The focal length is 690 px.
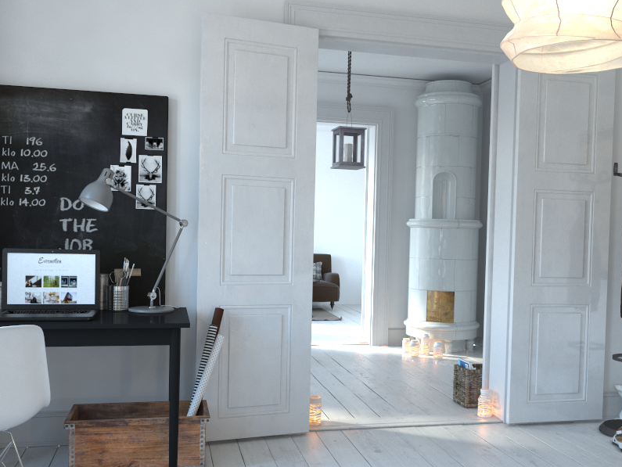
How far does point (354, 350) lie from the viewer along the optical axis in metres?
6.98

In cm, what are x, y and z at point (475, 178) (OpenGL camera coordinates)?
(168, 56, -704)

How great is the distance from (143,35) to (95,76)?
1.13 feet

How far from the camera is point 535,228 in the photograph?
4284 millimetres

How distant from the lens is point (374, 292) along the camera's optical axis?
727cm

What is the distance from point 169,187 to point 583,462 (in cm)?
269

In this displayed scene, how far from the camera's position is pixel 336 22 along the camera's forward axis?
4063mm

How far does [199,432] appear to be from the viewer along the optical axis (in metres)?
3.36

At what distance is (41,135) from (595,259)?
132 inches

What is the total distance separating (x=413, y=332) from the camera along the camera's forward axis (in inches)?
275

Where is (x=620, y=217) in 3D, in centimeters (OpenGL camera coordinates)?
(204, 10, -450)

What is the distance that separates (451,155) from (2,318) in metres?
4.82

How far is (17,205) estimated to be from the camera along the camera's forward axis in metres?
3.70

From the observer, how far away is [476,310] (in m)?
7.05

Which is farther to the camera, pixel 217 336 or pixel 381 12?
pixel 381 12

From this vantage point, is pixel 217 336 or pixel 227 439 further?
pixel 227 439

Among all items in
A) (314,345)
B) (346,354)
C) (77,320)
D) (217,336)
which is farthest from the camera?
(314,345)

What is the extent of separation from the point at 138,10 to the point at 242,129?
860mm

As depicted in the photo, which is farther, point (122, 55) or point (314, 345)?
point (314, 345)

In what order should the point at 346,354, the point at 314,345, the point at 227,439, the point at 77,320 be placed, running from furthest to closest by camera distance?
1. the point at 314,345
2. the point at 346,354
3. the point at 227,439
4. the point at 77,320

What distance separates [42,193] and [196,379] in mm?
1276

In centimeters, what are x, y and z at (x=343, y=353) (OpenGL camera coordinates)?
(32, -118, -679)

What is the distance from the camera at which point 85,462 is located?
3.25m
